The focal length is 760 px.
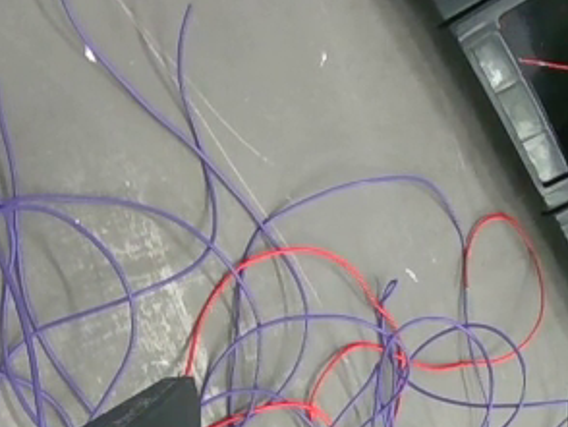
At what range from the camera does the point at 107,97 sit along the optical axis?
1.048 feet

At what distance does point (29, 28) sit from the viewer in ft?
1.002

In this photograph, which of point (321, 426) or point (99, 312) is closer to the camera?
point (99, 312)

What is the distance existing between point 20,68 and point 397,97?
0.608 ft

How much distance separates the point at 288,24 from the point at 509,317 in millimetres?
212

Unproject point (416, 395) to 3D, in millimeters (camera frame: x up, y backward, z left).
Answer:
(-98, -397, -72)

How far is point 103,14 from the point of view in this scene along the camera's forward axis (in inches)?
12.63

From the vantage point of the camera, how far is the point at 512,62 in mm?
384

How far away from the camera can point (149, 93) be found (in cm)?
32.9

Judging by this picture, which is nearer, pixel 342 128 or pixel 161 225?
pixel 161 225

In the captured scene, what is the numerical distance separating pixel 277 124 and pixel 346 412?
145 mm

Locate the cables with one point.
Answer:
(325, 395)

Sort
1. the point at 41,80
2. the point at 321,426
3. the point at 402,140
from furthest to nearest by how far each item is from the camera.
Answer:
the point at 402,140 > the point at 321,426 > the point at 41,80

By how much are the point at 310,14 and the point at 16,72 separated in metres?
0.140

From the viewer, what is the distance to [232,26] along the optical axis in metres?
0.351

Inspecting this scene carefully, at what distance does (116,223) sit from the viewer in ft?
1.042

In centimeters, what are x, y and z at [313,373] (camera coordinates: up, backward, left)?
(-7.8, -36.3, -1.5)

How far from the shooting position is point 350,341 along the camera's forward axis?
14.81 inches
